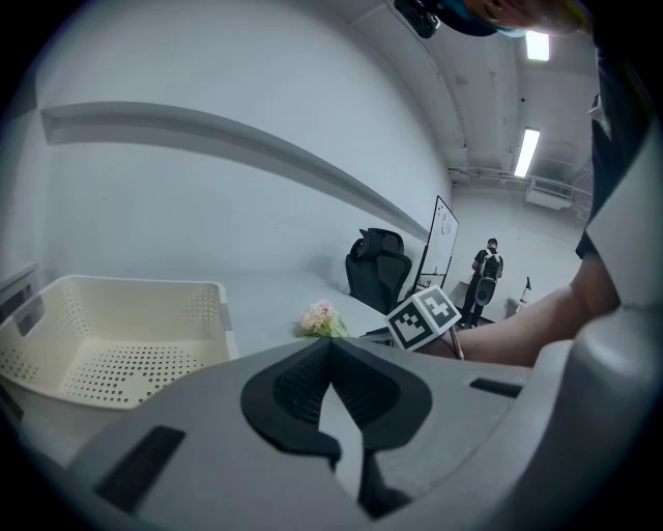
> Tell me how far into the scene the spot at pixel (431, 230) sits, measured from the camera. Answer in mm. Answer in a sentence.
Along the camera's viewing axis, the spot at pixel (431, 230) is 1532 millimeters out.
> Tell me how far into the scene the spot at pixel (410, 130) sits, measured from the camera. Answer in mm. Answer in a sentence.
Along the camera's viewing axis, the spot at pixel (410, 130) is 1483 millimeters out.
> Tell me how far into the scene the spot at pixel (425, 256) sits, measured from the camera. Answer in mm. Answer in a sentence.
Along the camera's viewing axis, the spot at pixel (425, 256) is 1555 millimeters out.
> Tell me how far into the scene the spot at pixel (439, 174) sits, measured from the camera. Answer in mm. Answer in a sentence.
Along the camera's viewing axis, the spot at pixel (439, 174) is 2420 millimeters out.
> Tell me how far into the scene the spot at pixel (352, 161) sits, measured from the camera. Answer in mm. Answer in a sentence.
Along the camera's viewing axis, the spot at pixel (352, 161) is 1040 millimeters out.
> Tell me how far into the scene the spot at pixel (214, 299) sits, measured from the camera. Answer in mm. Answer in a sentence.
Along the camera's viewing axis, the spot at pixel (214, 299) is 270 millimeters out.
